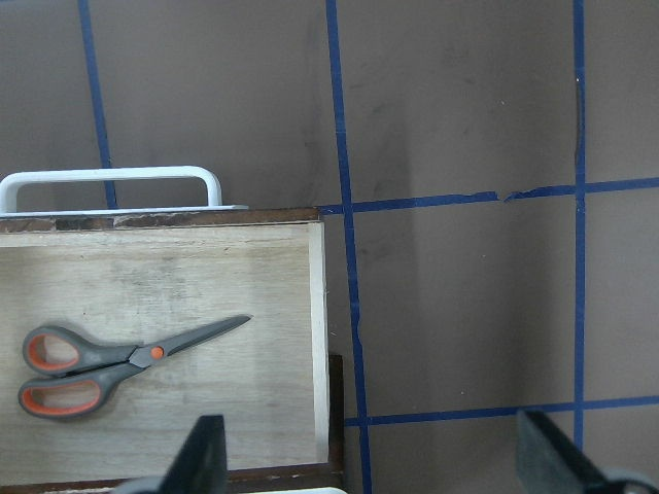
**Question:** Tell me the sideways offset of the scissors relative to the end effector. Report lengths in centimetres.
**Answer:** left: 21 cm

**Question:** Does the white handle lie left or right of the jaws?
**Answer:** left

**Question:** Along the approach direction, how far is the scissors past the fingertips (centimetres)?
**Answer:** around 23 cm

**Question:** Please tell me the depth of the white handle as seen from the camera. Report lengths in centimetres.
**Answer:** around 36 cm

